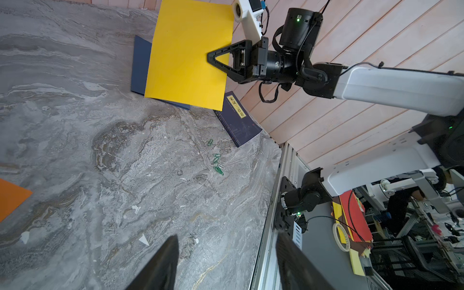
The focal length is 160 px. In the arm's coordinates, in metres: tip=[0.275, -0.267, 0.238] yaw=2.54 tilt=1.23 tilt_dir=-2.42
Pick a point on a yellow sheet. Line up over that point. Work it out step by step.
Yellow sheet: pixel (186, 57)
Going straight down, the gripper lands at: (141, 269)
Offset right in the picture ≈ -0.046 m (measured in the arm's xy plane; from this camera angle, the point appears right of the landing spot)
Offset up in the picture ≈ 0.293 m
Picture right, in the arm's axes = (cos(yaw), sin(yaw)) = (cos(2.54), sin(2.54)) = (-0.824, 0.566)
Picture up, in the arm's axes = (-sin(yaw), cos(yaw)) = (-0.566, -0.824)
Move = offset right × picture right + offset up × picture up = -0.046 × (-0.824, 0.566) + 0.293 × (-0.566, -0.824) = (-0.128, -0.267) m
Goal = tip + move = (0.275, -0.267) + (-0.128, -0.267) = (0.147, -0.534) m
Length of the move = √((-0.128)² + (-0.267)²) = 0.296 m
Lined up to begin with (within 0.02 m)? 0.296 ≥ 0.02, so no
